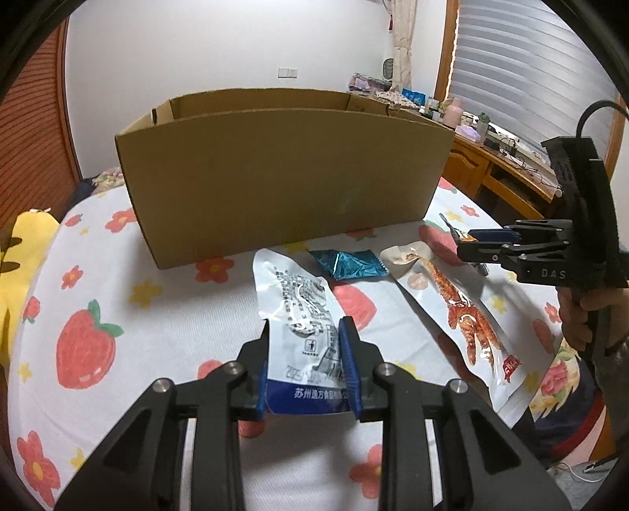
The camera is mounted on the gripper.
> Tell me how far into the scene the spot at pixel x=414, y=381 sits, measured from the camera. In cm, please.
6.9 centimetres
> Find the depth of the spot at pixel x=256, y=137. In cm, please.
14.1 centimetres
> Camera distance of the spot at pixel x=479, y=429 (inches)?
1.8 inches
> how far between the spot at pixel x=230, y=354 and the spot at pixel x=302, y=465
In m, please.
0.083 metres
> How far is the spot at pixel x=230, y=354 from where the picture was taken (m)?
0.142 metres
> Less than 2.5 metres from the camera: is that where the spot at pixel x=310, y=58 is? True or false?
True
